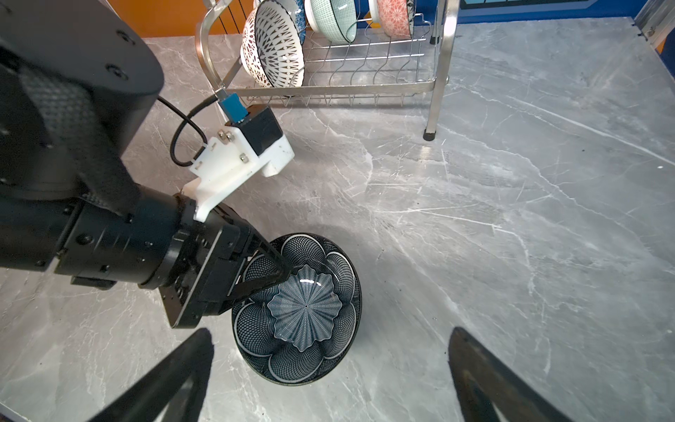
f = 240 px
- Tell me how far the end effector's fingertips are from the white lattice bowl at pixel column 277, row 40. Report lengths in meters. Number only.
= 0.410
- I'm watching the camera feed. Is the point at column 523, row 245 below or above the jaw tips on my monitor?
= above
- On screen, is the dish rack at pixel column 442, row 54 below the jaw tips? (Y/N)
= N
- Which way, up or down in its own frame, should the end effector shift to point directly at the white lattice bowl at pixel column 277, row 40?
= up
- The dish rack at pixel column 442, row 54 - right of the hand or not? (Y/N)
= Y
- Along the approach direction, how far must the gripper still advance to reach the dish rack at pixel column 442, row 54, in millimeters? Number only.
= 227
